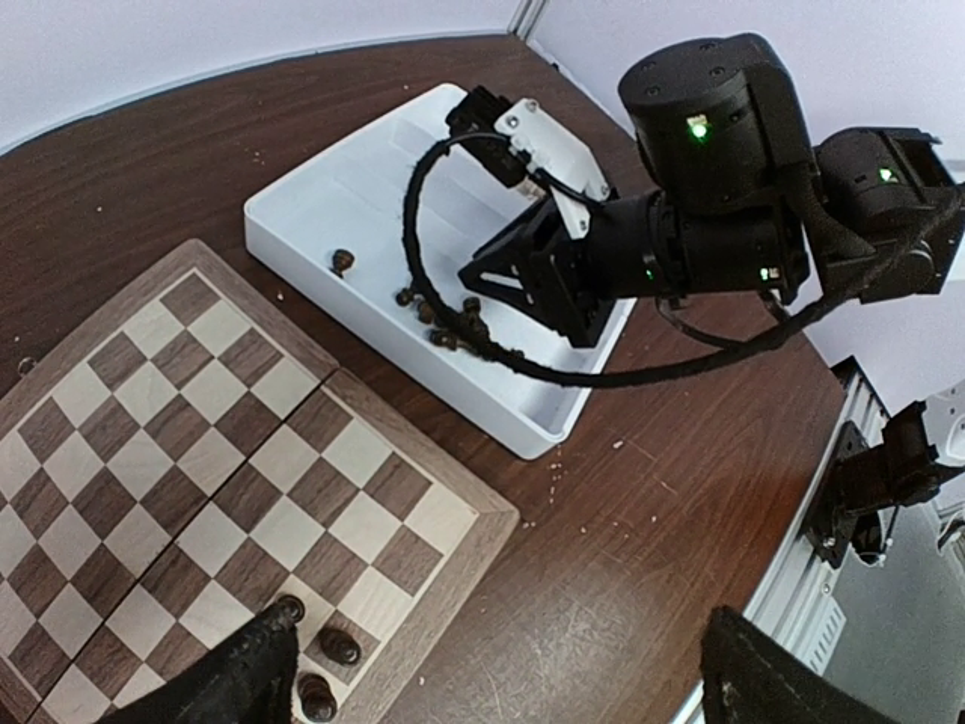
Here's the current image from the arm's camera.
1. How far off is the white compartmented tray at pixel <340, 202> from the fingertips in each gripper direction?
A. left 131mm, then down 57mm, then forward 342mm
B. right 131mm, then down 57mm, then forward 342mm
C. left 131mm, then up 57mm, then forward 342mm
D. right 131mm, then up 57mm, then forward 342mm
C
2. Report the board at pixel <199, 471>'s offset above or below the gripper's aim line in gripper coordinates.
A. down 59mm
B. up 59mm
A
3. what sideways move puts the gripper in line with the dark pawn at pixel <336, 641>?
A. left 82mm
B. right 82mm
A
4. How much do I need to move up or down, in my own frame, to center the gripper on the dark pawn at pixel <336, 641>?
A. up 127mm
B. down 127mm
B
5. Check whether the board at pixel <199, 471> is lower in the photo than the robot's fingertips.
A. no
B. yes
A
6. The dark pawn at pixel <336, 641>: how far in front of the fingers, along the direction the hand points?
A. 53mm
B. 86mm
B
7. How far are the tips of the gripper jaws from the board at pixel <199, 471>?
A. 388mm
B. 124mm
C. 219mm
C
